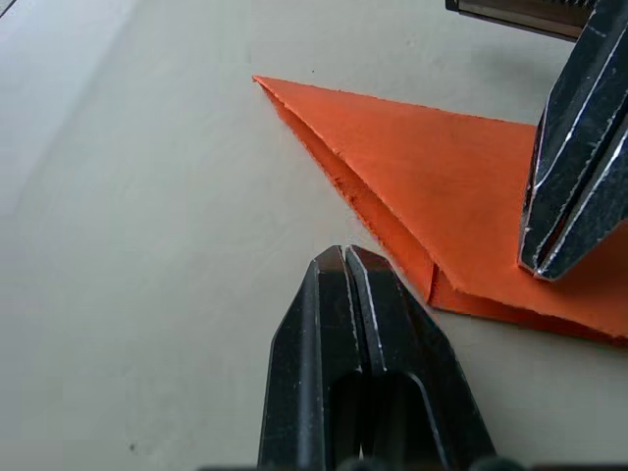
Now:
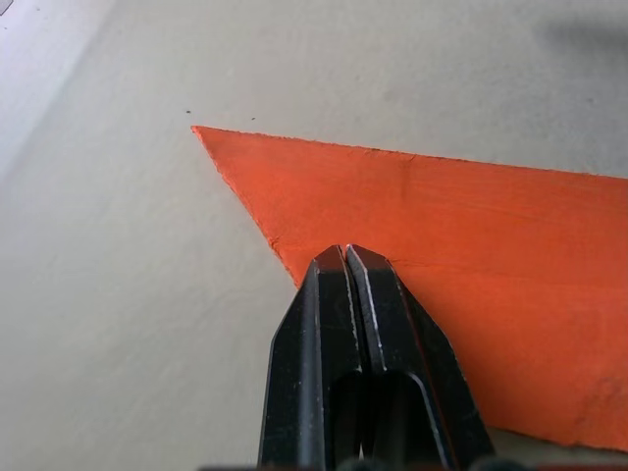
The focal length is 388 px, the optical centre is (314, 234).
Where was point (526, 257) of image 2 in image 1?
hidden
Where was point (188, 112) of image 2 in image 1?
[244, 67]
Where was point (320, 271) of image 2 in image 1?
on the gripper
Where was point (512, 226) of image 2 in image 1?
hidden
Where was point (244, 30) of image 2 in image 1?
out of view
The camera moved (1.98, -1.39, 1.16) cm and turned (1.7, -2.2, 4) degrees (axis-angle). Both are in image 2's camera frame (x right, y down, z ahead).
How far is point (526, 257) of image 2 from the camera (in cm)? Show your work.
In image 1: hidden, so can't triangulate
Depth by eye ~ 9.8 cm
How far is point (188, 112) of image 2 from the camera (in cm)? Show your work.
In image 1: (244, 67)
Lens distortion: small
With the camera's turn undone = (244, 67) rotated by (-1.7, 2.2, -4) degrees = (249, 86)
Parallax in x = 249 - 188 = 61 px
Pixels from centre = 249 - 314 = -65 px
Depth = (focal length * move right - pixels from centre * move ahead) / parallax = (388 * 1.98 - (-65) * 1.16) / 61 = (768.24 - (-75.4)) / 61 = 843.64 / 61 = 13.8 cm
